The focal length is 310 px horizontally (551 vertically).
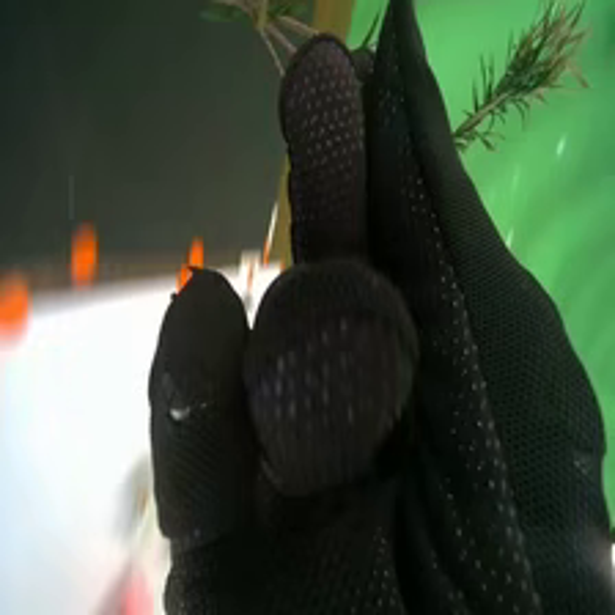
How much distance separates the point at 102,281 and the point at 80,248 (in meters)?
0.019

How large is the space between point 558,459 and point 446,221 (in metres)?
0.033

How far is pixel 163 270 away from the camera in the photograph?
0.713ft

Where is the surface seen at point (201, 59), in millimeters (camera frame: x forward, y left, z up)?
(201, 71, 91)

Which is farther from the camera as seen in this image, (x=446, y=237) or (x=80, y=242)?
(x=80, y=242)

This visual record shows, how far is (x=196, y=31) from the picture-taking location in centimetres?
19.2

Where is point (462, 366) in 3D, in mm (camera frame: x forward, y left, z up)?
(60, -30, -7)

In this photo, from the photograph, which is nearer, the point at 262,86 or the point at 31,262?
the point at 31,262

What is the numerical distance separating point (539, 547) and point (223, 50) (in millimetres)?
230

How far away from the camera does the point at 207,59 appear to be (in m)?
0.206

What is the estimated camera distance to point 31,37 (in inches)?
4.69

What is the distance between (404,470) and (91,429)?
0.669ft

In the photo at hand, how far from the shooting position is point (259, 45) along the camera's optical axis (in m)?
0.256

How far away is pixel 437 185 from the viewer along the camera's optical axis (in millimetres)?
66

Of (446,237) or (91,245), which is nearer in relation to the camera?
(446,237)

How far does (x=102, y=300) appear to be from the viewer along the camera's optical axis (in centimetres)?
17.7

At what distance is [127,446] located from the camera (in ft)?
0.742

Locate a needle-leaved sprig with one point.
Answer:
(523, 80)
